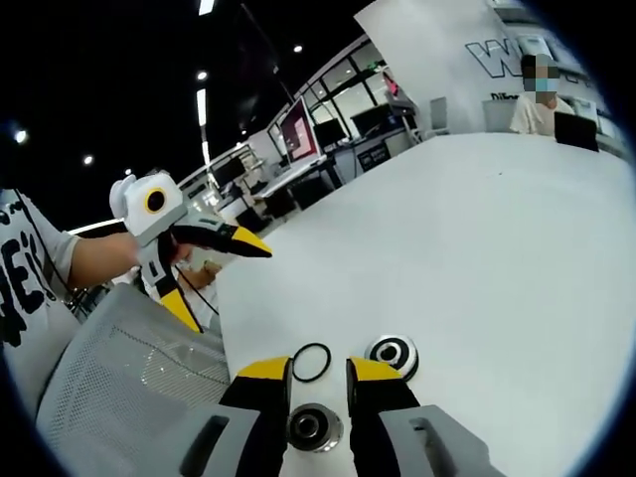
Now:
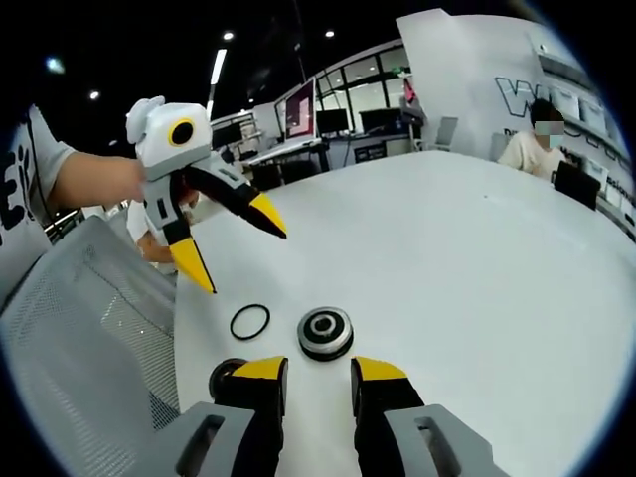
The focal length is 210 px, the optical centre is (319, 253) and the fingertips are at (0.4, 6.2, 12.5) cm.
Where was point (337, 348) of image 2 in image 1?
[406, 373]
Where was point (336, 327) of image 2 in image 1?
[402, 353]
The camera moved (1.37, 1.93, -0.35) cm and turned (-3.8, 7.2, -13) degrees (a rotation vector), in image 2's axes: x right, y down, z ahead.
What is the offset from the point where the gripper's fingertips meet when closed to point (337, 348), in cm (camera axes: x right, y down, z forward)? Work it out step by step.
In image 1: (406, 373)
Lens distortion: too large to triangulate
Depth by eye ≈ 13.9 cm
Right of the camera ≈ 1.2 cm
Down from the camera ≈ 6.7 cm
From the fingertips = (right, down, depth) - fingertips = (1.2, 6.7, 13.9) - (0.4, 6.2, 12.5) = (0.8, 0.5, 1.4) cm
If I closed now, would that point be between the fingertips? maybe
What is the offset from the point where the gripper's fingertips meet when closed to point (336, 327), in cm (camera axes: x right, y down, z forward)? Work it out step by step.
In image 1: (402, 353)
Lens distortion: too large to triangulate
Depth by eye ≈ 14.8 cm
Right of the camera ≈ 1.2 cm
Down from the camera ≈ 5.4 cm
From the fingertips = (right, down, depth) - fingertips = (1.2, 5.4, 14.8) - (0.4, 6.2, 12.5) = (0.8, -0.8, 2.3) cm
If I closed now, would that point be between the fingertips? no
